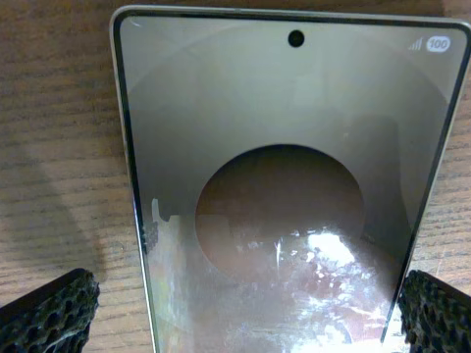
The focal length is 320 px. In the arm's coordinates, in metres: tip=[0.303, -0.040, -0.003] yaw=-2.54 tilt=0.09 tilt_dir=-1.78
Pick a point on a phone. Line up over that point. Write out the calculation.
Phone: at (287, 106)
Going straight down, the gripper lands at: (248, 287)
Gap right in the image ≈ 0.009 m
Gap up in the image ≈ 0.055 m
Image right, in the arm's axes = (cos(yaw), sin(yaw)) = (cos(-2.54), sin(-2.54)) = (-0.824, -0.566)
Image up, in the arm's axes = (-sin(yaw), cos(yaw)) = (0.566, -0.824)
Move = gap right × image right + gap up × image up = 0.009 × (-0.824, -0.566) + 0.055 × (0.566, -0.824) = (0.024, -0.050) m
Target = tip + move = (0.303, -0.040) + (0.024, -0.050) = (0.327, -0.090) m
Length of the move = √(0.024² + (-0.050)²) = 0.055 m
Already lined up (within 0.02 m)? 0.055 ≥ 0.02, so no
